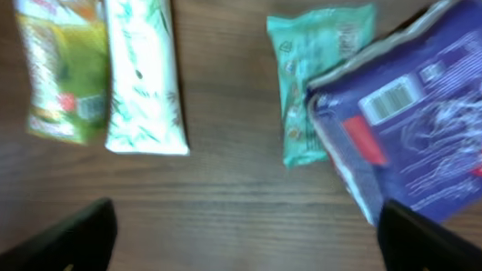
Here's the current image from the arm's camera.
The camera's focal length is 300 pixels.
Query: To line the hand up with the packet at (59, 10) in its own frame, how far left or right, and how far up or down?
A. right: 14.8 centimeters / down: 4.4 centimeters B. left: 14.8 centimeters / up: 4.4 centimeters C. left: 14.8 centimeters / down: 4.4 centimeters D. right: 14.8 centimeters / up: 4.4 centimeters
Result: B
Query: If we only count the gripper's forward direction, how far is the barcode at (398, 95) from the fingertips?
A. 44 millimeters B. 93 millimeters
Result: B
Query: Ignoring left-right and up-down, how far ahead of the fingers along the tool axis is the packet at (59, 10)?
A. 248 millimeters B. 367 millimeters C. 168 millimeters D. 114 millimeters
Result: C
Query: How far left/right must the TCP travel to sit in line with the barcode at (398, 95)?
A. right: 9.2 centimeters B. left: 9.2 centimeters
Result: A
